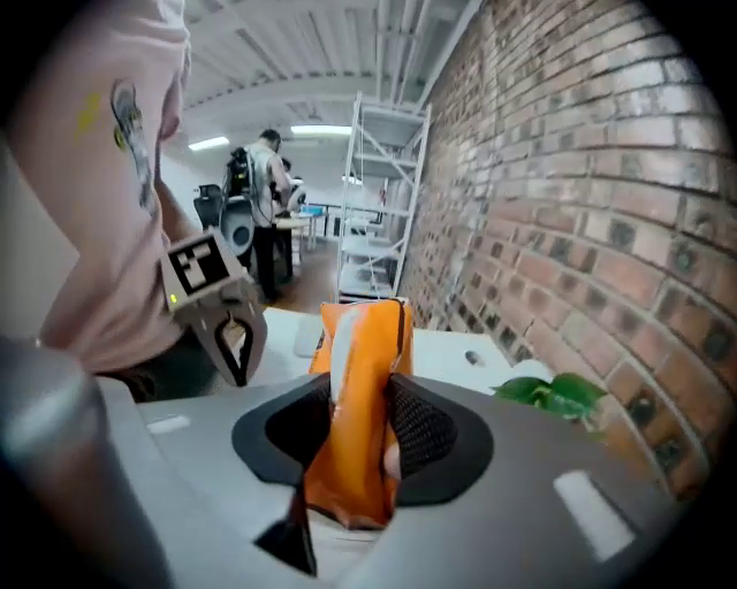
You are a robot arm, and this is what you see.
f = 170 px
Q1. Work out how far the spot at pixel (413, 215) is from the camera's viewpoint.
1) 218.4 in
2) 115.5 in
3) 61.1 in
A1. 3

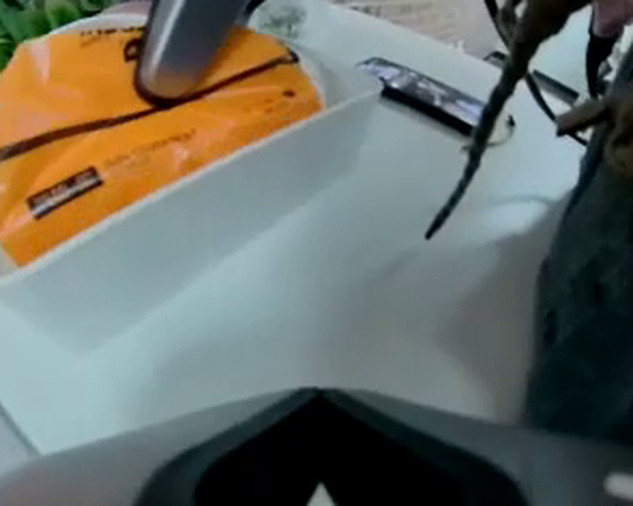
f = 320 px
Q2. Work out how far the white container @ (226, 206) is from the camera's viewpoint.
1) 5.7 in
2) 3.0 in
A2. 1

